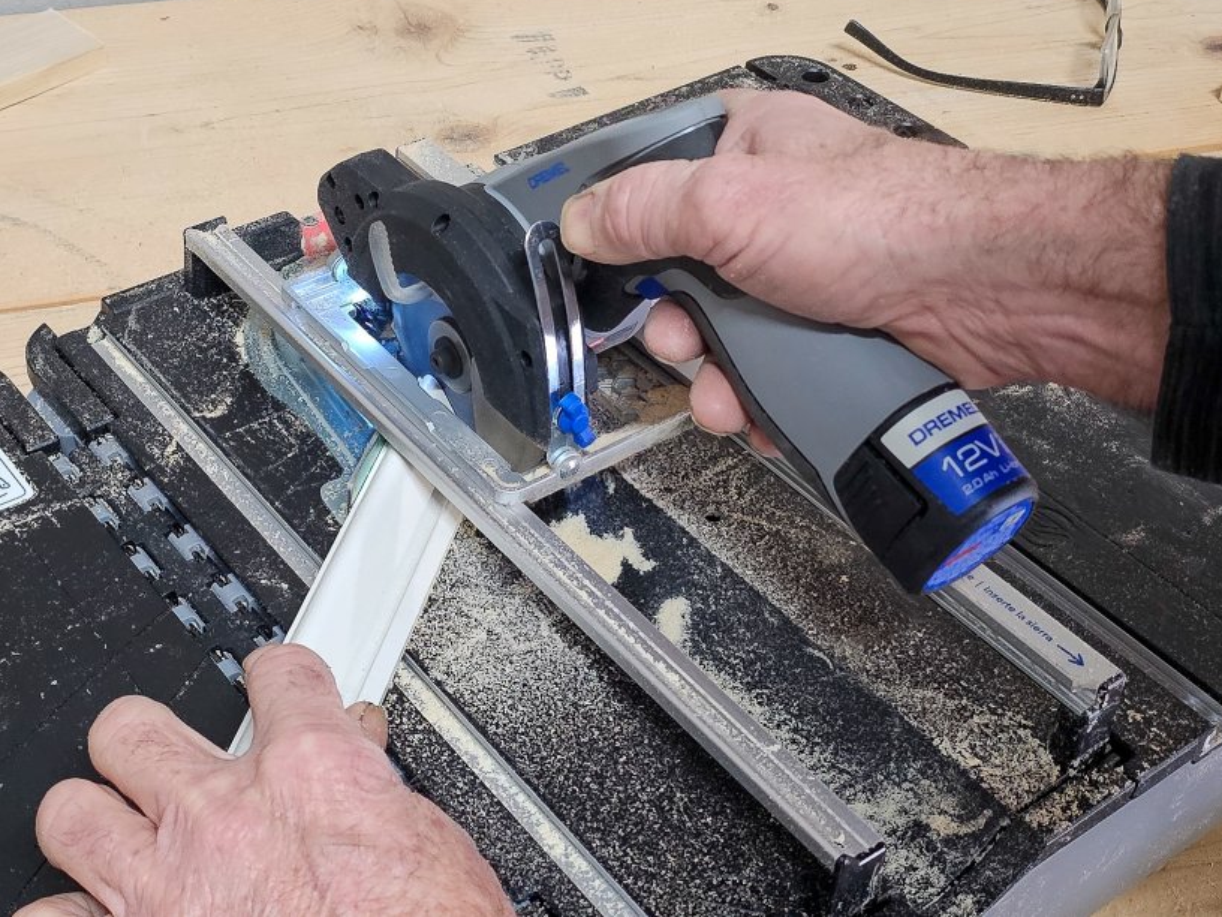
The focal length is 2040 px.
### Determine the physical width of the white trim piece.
0.035 metres

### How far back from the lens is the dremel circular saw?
0.666 metres

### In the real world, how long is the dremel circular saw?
0.252 metres

